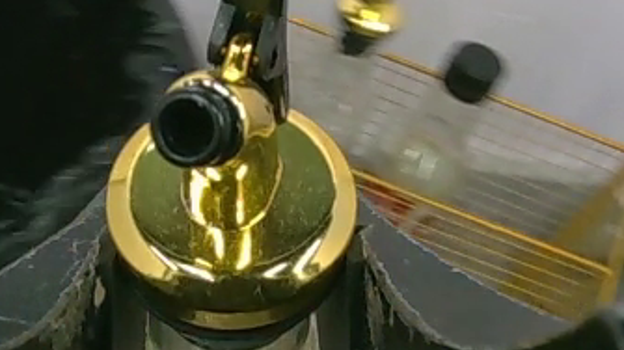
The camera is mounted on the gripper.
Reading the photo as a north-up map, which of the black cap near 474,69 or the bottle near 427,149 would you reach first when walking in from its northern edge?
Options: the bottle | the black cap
the black cap
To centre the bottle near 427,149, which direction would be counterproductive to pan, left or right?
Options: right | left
left
